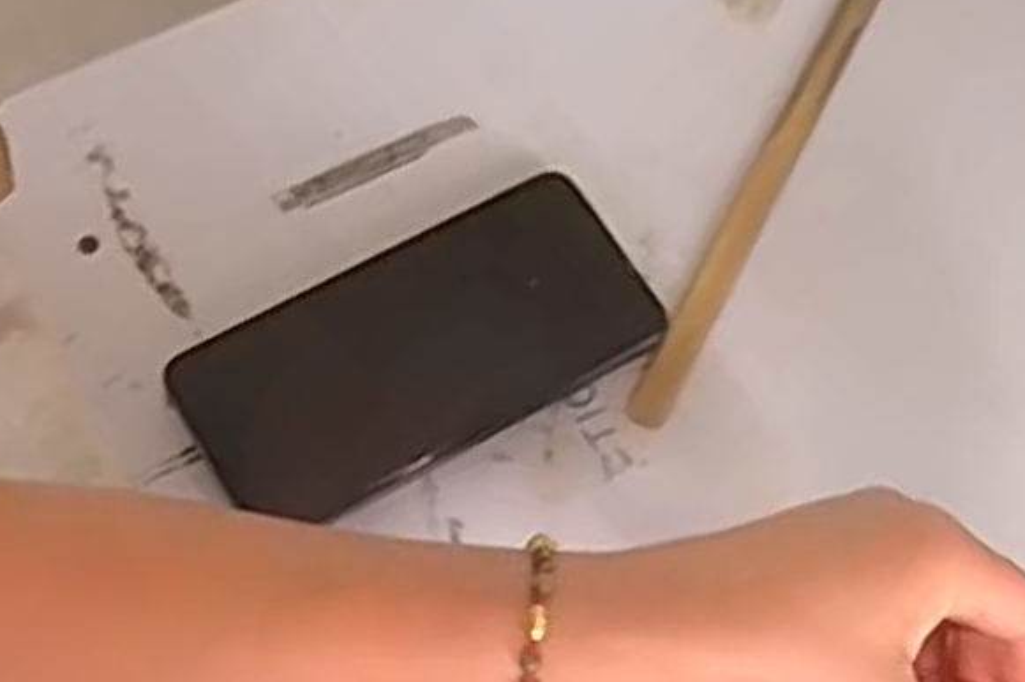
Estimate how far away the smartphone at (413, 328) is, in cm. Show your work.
Edges: (208, 466), (628, 255)
True size across the line of sight ~ 16.5 cm
Apparent size = sqrt((628 - 208)**2 + (466 - 255)**2) = 470 px
Focal length ~ 1360 px
Depth = focal length * true size / apparent size = 1360 * 16.5 / 470 = 47.7 cm
